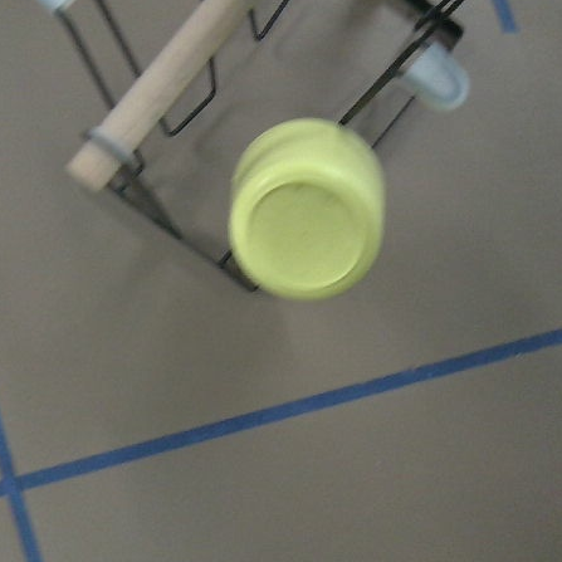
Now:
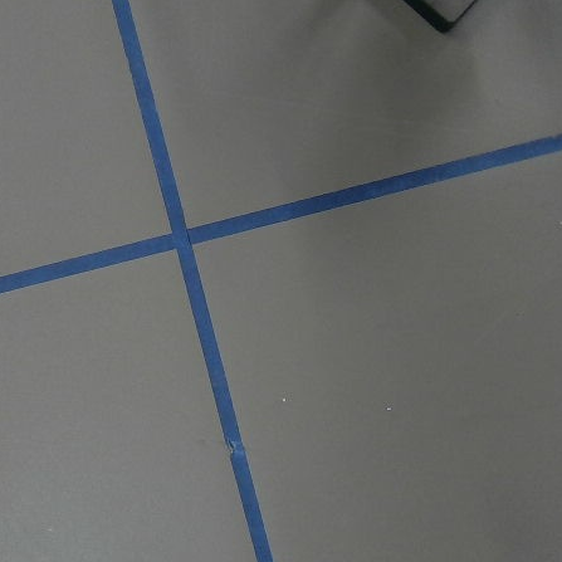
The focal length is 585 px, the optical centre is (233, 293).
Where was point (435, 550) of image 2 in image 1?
out of view
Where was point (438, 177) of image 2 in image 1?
[256, 423]
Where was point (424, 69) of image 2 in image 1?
[239, 323]
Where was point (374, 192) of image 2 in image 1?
[196, 438]
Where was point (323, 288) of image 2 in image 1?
[149, 533]
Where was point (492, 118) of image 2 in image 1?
[304, 367]
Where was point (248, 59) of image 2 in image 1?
[75, 316]
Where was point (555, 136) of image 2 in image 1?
[364, 382]
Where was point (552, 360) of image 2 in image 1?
out of view
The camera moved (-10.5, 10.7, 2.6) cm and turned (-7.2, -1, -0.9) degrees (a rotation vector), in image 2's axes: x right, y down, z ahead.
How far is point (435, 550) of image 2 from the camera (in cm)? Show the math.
In image 1: out of view, so can't triangulate
Estimated depth ≈ 37.4 cm
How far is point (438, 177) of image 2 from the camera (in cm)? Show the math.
In image 1: (256, 423)
Lens distortion: small
With the camera's turn undone = (256, 423) rotated by (7.2, 1, 0.9) degrees = (264, 348)
Parallax in x = 264 − 438 = -174 px
Pixels from centre = 264 − 233 = 31 px
Depth = (focal length × move right − pixels from centre × move ahead) / parallax = (585 × (-10.5) − 31 × 2.6) / (-174) = (-6142.5 − 80.6) / (-174) = -6223.1 / (-174) = 35.8 cm
